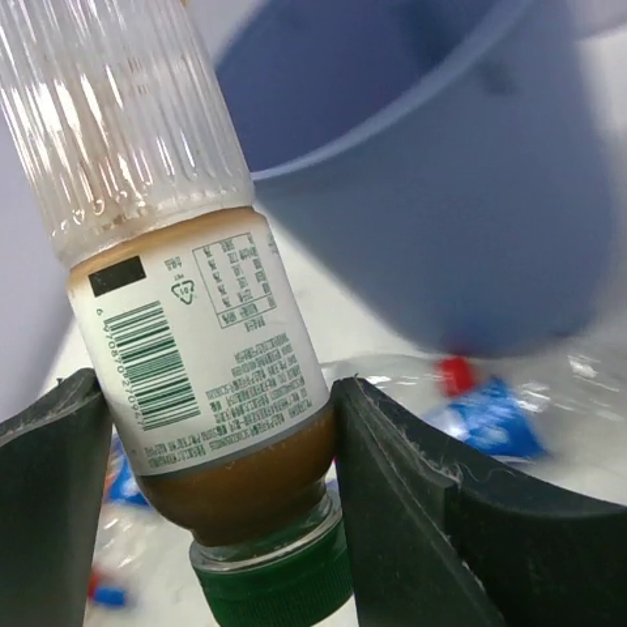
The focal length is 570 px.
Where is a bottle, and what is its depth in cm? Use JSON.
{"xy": [182, 299], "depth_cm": 11.0}
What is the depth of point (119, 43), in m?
0.112
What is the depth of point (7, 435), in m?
0.095
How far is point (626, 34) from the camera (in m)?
0.542
